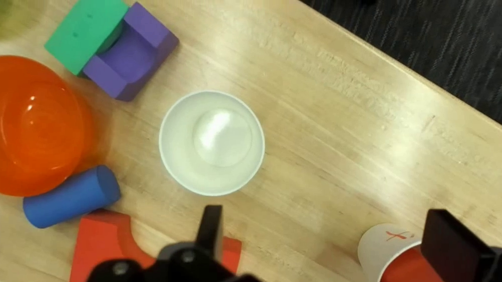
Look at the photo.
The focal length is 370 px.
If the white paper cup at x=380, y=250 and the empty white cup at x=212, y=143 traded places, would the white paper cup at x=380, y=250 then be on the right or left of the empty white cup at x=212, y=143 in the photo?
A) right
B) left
B
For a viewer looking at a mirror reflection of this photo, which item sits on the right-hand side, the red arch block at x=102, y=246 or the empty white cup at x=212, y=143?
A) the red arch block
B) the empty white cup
A
